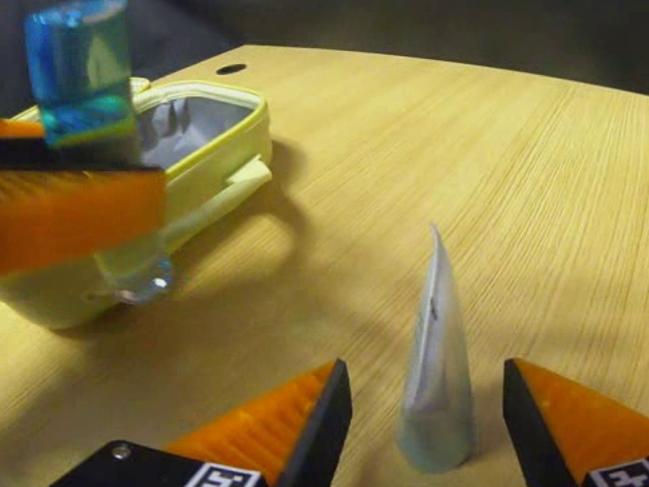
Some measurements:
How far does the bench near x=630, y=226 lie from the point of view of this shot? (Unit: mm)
250 mm
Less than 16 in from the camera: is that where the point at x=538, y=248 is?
yes
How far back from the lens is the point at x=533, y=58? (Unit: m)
0.440 m
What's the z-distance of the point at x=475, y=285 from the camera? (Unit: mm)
252 mm
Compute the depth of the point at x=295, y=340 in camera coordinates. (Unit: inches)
9.8 in
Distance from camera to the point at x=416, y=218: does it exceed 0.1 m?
yes
